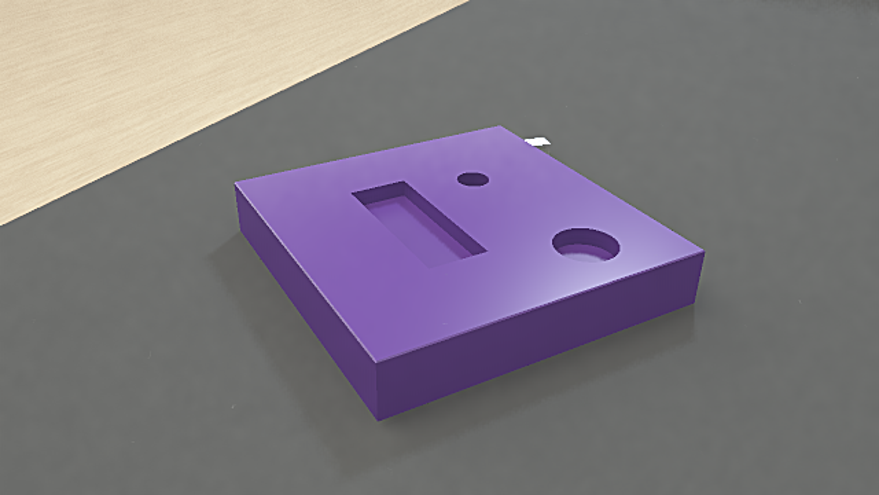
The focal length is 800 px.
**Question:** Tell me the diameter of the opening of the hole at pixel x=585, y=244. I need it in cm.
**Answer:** 3 cm

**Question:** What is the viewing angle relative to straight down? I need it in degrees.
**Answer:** 59 deg

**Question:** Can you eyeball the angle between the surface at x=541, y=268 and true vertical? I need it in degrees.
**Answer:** 90 deg

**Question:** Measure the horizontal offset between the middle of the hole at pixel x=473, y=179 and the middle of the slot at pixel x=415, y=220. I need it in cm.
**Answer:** 5 cm

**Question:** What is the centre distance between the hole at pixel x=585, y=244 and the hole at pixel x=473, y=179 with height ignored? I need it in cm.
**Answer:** 7 cm

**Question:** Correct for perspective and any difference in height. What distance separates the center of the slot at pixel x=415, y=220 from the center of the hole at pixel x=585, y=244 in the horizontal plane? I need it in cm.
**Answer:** 7 cm

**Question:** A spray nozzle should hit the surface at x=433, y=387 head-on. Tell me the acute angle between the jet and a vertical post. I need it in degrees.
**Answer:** 90 deg

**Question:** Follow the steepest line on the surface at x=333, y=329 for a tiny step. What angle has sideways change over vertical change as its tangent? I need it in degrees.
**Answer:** 0 deg

